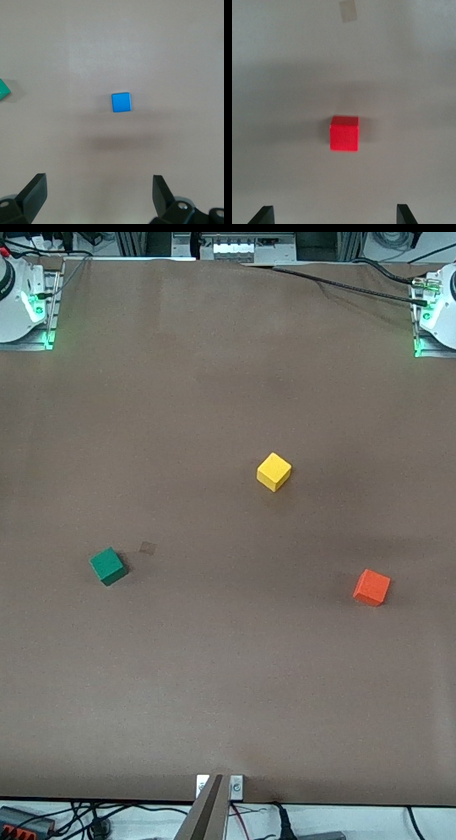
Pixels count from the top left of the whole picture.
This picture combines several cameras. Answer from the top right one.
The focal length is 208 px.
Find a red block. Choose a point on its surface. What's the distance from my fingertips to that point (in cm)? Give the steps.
Where the fingertips would meet: at (336, 209), depth ≈ 16.4 cm
Red block: at (344, 133), depth ≈ 34.9 cm
Forward = object depth - fingertip depth = 34.9 - 16.4 = 18.5 cm
Right of the fingertips ≈ 0.2 cm
Down from the fingertips ≈ -5.8 cm
Total distance = sqrt(forward^2 + right^2 + down^2) = sqrt(18.5^2 + 0.2^2 + (-5.8)^2) = 19.4 cm
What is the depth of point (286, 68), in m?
0.352
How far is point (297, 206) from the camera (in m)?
0.479
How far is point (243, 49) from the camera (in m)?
0.342
